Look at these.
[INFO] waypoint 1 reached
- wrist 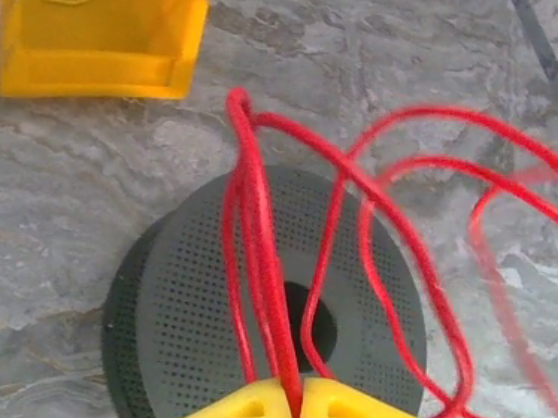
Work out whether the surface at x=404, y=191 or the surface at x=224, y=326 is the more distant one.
The surface at x=404, y=191
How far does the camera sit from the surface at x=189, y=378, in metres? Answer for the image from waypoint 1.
Approximately 0.304 m
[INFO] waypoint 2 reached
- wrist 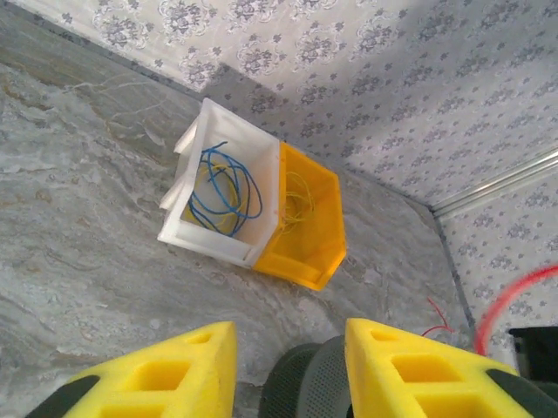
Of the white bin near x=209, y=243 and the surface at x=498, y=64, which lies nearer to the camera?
The white bin near x=209, y=243
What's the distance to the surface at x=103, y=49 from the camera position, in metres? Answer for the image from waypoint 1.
Approximately 0.405 m
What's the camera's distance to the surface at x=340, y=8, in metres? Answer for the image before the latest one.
Approximately 0.556 m
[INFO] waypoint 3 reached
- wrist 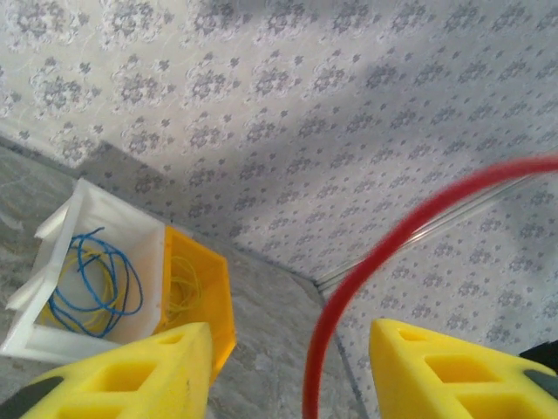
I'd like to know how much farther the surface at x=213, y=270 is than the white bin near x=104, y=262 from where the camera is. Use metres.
Approximately 0.094 m
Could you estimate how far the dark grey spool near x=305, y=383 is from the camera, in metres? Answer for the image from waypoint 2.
Approximately 0.355 m
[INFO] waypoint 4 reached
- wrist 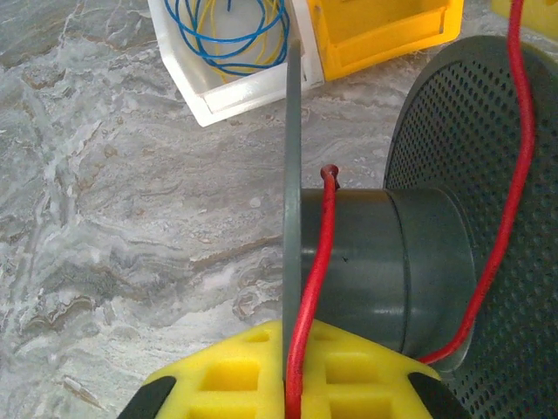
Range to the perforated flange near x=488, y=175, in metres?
Approximately 0.116 m
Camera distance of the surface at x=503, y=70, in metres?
Approximately 0.108 m
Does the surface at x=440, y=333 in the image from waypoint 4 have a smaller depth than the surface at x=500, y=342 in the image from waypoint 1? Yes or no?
Yes
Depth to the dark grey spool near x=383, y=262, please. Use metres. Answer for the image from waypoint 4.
Approximately 0.127 m
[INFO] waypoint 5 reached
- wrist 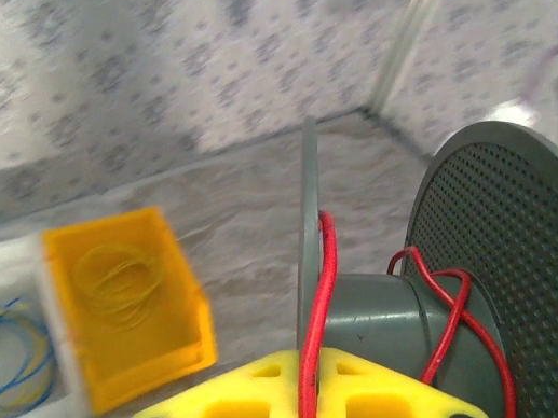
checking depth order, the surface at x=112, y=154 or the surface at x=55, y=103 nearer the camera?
The surface at x=55, y=103
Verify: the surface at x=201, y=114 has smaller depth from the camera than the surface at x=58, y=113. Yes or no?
No
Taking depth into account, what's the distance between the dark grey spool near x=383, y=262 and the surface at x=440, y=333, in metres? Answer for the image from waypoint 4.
Approximately 0.034 m
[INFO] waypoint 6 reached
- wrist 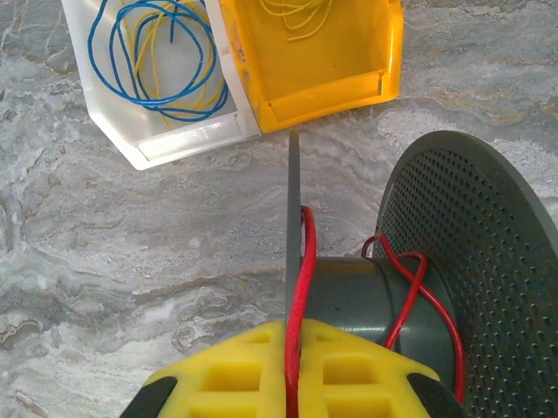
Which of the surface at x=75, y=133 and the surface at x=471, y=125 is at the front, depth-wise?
The surface at x=471, y=125
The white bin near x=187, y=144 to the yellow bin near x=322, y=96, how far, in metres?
Approximately 0.123 m
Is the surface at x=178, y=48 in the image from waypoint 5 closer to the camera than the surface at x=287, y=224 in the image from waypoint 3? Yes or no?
Yes
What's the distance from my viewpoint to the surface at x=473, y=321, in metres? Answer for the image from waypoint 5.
Approximately 0.127 m
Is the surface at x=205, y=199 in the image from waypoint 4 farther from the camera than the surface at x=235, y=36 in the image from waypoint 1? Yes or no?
No
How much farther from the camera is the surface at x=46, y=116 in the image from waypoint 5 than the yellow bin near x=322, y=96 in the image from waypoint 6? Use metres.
0.206 m
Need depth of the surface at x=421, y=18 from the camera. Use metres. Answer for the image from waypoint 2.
Approximately 0.475 m
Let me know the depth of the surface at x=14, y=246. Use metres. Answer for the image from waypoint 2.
Approximately 0.300 m
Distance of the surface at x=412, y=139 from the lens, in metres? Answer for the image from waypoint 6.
Approximately 0.313 m
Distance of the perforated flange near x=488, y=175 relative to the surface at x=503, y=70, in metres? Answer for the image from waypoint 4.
Approximately 0.033 m
